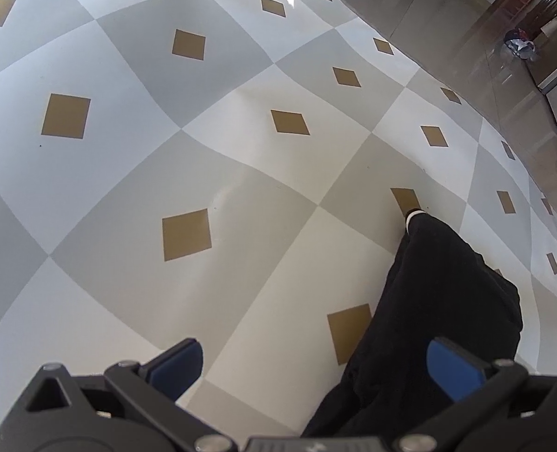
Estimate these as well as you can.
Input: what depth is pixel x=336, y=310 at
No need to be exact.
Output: Estimated at 28cm.
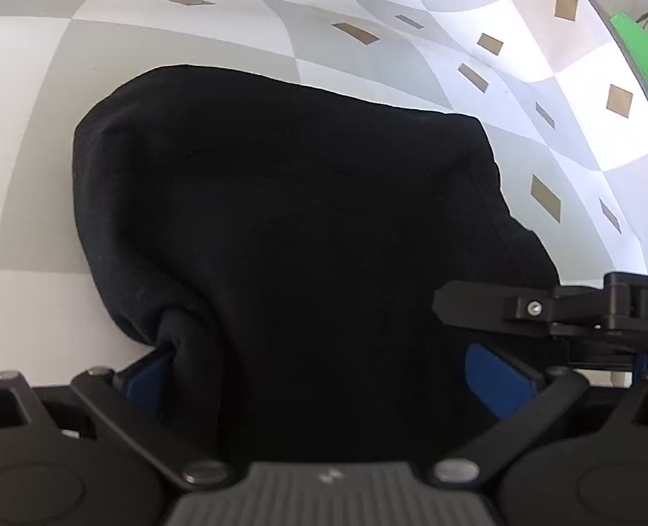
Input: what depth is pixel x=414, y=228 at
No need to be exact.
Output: Estimated at 18cm.
